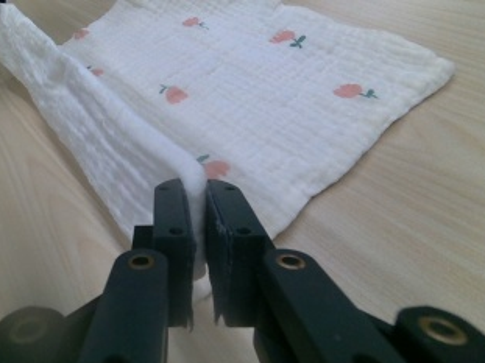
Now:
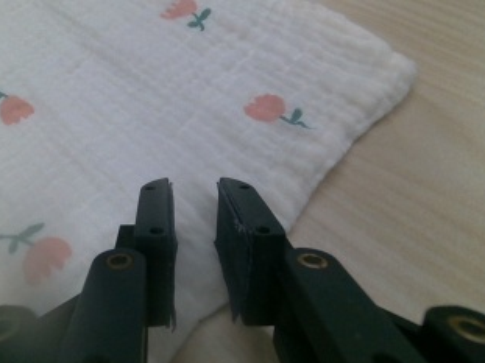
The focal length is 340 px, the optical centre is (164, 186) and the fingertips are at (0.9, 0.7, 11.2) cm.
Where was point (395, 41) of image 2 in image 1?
[439, 49]
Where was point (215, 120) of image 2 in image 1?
[313, 97]
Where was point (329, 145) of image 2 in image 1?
[393, 109]
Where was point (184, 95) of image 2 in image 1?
[291, 86]
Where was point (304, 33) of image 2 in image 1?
[374, 48]
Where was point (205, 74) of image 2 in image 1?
[304, 73]
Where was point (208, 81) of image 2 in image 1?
[306, 78]
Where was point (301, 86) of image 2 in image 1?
[372, 79]
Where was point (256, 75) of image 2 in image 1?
[340, 74]
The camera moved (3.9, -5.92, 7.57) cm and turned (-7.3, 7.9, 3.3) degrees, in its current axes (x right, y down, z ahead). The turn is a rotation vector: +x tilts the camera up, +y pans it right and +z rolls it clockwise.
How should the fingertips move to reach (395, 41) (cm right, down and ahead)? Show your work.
Match in image 1: (439, 49)
Lens distortion: small
With the camera's turn undone = (439, 49) rotated by (7.3, -7.9, -3.3) degrees = (374, -2)
Parallax in y = -2 - 41 = -43 px
Pixels from centre = -2 - 186 = -188 px
Depth = (focal length * move down - pixels from centre * move ahead) / parallax = (340 * (-5.92) - (-188) * 7.57) / (-43) = (-2012.8 - (-1423.16)) / (-43) = -589.64 / (-43) = 13.7 cm
Right of the camera = (x - centre x) * depth / focal length = (395 - 164) * 13.7 / 340 = 9.3 cm
Down from the camera = (y - centre y) * depth / focal length = (41 - 186) * 13.7 / 340 = -5.8 cm
Offset = (right, down, depth) - fingertips = (9.3, -5.8, 13.7) - (0.9, 0.7, 11.2) = (8.4, -6.5, 2.5) cm
Between the fingers? no
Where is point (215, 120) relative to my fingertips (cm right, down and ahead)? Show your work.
Match in image 1: (313, 97)
Lens distortion: small
With the camera's turn undone = (313, 97) rotated by (7.3, -7.9, -3.3) degrees = (259, 47)
Parallax in y = 47 - 120 = -73 px
Pixels from centre = 47 - 186 = -139 px
Depth = (focal length * move down - pixels from centre * move ahead) / parallax = (340 * (-5.92) - (-139) * 7.57) / (-73) = (-2012.8 - (-1052.23)) / (-73) = -960.57 / (-73) = 13.2 cm
Right of the camera = (x - centre x) * depth / focal length = (215 - 164) * 13.2 / 340 = 2.0 cm
Down from the camera = (y - centre y) * depth / focal length = (120 - 186) * 13.2 / 340 = -2.6 cm
Offset = (right, down, depth) - fingertips = (2.0, -2.6, 13.2) - (0.9, 0.7, 11.2) = (1.1, -3.3, 2.0) cm
Between the fingers? no
